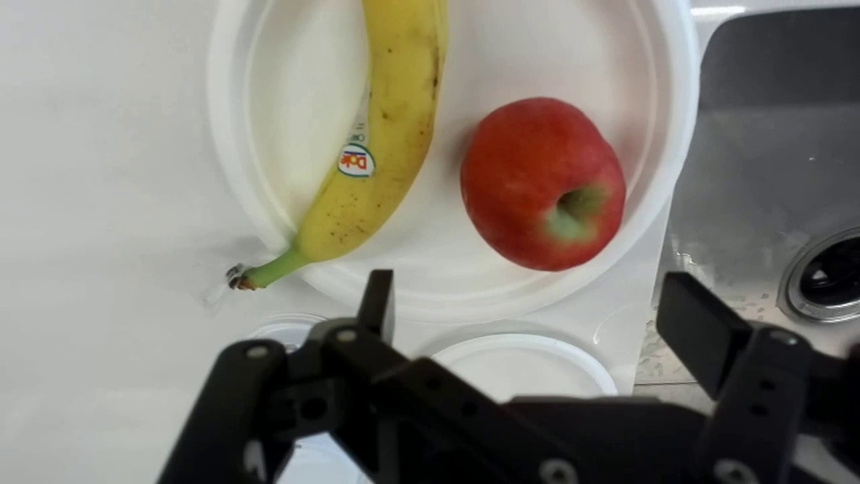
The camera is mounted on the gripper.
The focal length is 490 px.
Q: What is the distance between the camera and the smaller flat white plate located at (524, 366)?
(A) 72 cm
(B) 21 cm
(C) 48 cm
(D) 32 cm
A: D
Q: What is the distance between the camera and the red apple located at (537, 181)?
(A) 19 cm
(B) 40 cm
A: A
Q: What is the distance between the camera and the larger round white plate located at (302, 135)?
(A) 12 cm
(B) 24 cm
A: B
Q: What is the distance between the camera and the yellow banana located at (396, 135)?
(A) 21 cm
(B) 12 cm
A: A
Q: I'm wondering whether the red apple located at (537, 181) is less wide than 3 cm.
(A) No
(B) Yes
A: A
